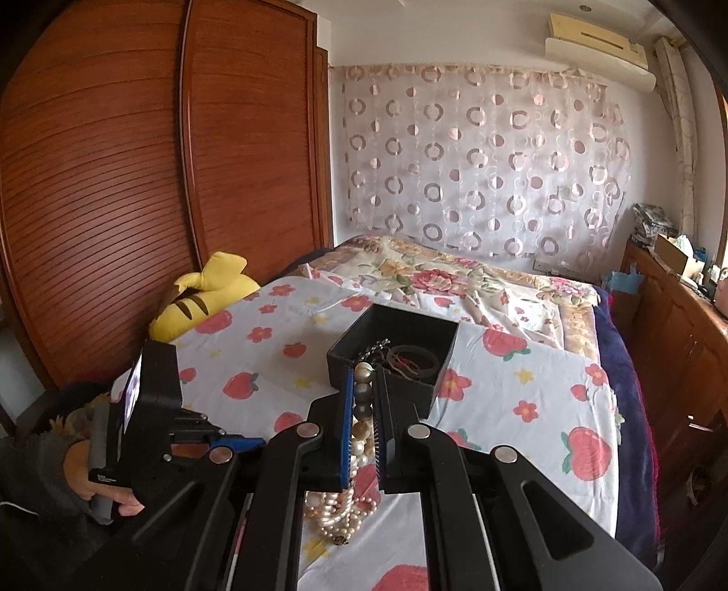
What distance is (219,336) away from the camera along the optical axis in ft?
1.420

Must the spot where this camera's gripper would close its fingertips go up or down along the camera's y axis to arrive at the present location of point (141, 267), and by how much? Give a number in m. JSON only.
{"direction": "up", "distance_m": 0.161}

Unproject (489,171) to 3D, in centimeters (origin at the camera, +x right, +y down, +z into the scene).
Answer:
(89.2, -95.7, 167.3)

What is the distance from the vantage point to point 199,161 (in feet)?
2.420

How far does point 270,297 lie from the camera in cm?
54.4

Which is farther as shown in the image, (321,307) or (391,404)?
(321,307)

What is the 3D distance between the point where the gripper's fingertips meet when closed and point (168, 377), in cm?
13.3

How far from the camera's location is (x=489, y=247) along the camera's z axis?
1947 mm

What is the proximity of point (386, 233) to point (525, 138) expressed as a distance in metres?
1.376

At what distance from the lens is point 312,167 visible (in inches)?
49.90

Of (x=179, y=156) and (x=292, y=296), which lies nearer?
(x=292, y=296)

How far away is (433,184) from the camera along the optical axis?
6.298 feet

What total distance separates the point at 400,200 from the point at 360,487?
215.6cm

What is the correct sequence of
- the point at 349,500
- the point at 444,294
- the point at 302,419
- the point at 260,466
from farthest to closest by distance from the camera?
the point at 444,294
the point at 302,419
the point at 349,500
the point at 260,466

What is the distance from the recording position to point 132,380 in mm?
147

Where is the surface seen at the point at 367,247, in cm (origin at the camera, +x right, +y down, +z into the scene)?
(2.4, -30.6, 142.5)

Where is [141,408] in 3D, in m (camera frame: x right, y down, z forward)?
(-0.133, 0.061, 0.120)

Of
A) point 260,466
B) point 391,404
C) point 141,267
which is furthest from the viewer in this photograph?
point 141,267

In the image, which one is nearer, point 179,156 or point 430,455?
point 430,455

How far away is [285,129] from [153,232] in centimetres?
72.8

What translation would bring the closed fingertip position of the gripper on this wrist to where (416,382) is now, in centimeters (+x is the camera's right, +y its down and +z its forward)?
(5.2, 3.9, 13.9)

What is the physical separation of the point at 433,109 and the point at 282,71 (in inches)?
47.68

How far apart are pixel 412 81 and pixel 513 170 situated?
99.8 centimetres

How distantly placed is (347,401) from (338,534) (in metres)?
0.182

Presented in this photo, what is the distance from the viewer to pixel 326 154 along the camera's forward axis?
6.757 feet

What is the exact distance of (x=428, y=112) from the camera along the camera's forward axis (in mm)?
1644

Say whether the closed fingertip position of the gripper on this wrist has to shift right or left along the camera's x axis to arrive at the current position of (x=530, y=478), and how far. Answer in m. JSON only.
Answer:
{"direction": "right", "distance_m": 0.043}
